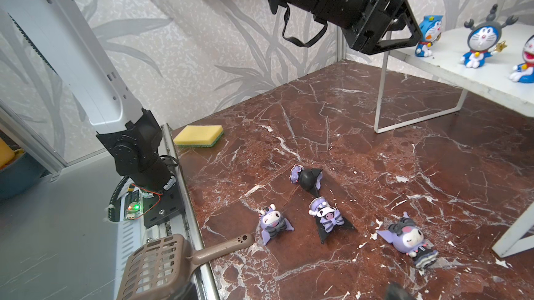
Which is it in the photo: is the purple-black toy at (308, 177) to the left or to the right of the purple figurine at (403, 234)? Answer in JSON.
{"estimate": "left"}
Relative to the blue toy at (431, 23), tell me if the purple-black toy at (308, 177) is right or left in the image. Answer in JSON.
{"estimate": "left"}
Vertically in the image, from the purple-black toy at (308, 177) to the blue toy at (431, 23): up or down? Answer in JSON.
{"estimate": "up"}
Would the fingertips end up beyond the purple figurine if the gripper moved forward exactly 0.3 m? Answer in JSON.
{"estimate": true}
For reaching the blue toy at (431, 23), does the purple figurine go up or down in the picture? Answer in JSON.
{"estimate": "up"}
